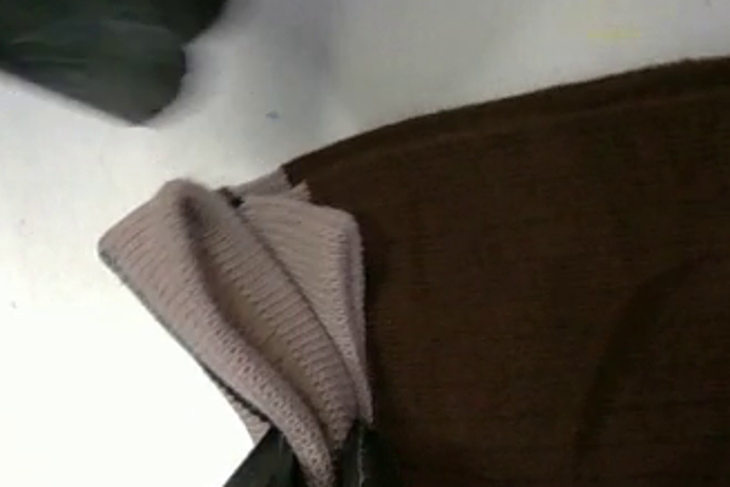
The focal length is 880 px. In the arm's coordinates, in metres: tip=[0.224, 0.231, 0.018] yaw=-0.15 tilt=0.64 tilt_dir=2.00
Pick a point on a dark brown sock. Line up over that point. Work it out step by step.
Dark brown sock: pixel (711, 318)
Spot straight below the gripper: (330, 440)
Offset right in the image: about 0.058 m
Offset up in the image: about 0.030 m
Image right, in the arm's axes = (cos(yaw), sin(yaw)) = (cos(-0.15), sin(-0.15)) = (0.989, -0.149)
Image up, in the arm's axes = (-sin(yaw), cos(yaw)) = (0.149, 0.989)
Move = offset right * image right + offset up * image up = 0.058 * (0.989, -0.149) + 0.030 * (0.149, 0.989) = (0.062, 0.021) m
New position = tip + move = (0.224, 0.231) + (0.062, 0.021) = (0.286, 0.252) m
Distance to move = sqrt(0.062^2 + 0.021^2) = 0.065 m
Lined up to begin with (within 0.02 m)? 0.065 >= 0.02, so no
